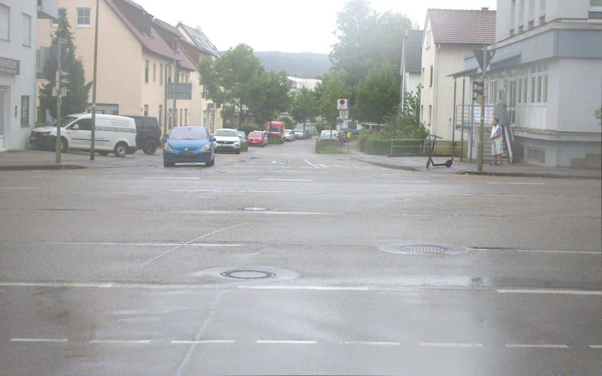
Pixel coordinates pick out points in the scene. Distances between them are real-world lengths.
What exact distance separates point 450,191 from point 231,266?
38.8 feet

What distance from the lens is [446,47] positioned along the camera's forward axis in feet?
242

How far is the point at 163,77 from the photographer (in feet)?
236

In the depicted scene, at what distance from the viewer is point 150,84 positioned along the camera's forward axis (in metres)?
65.9

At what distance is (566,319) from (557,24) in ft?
98.6

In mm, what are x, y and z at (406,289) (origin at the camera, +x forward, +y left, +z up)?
(12525, -1253, -1221)

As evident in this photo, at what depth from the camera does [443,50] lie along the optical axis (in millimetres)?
74018

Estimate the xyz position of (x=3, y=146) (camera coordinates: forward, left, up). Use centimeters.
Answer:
(4060, 1117, 142)

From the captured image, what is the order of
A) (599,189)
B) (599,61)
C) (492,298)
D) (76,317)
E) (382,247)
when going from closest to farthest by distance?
(76,317)
(492,298)
(382,247)
(599,189)
(599,61)

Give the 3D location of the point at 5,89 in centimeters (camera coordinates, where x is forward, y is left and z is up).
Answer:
(4067, 1112, 356)

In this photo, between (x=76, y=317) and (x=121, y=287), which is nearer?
(x=76, y=317)

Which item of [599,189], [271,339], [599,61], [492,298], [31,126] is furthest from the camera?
[31,126]

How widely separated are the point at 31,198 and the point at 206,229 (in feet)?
21.1

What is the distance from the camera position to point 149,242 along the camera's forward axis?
16127 millimetres

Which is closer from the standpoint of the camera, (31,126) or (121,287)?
(121,287)

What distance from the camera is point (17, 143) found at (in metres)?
43.6

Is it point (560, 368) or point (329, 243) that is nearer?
point (560, 368)

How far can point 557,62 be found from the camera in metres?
39.1

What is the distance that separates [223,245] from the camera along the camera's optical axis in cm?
1605

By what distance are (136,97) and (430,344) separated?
58.2 m

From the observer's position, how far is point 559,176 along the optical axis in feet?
105

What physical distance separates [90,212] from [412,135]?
2234 inches

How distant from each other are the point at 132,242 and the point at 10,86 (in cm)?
2819
